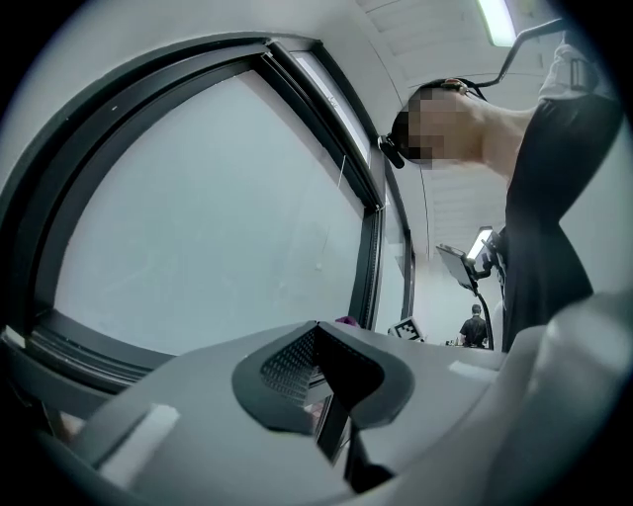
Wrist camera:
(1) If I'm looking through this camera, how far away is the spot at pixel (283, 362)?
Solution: It's about 68 millimeters away.
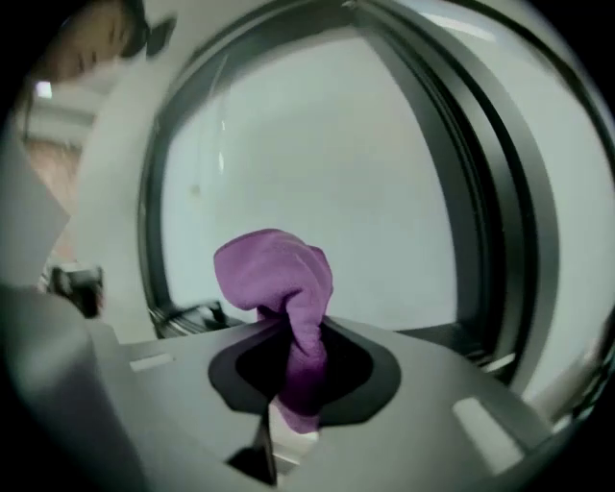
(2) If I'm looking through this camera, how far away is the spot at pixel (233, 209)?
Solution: It's about 262 millimeters away.
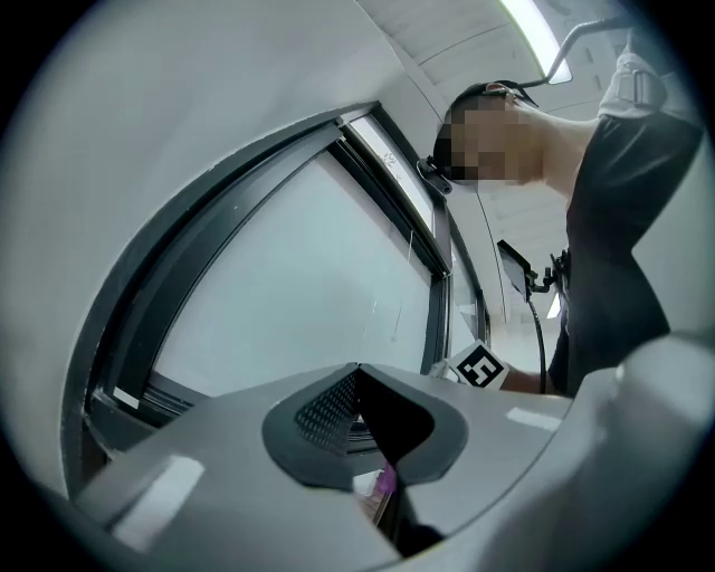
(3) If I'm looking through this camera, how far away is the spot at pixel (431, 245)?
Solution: It's about 679 millimeters away.
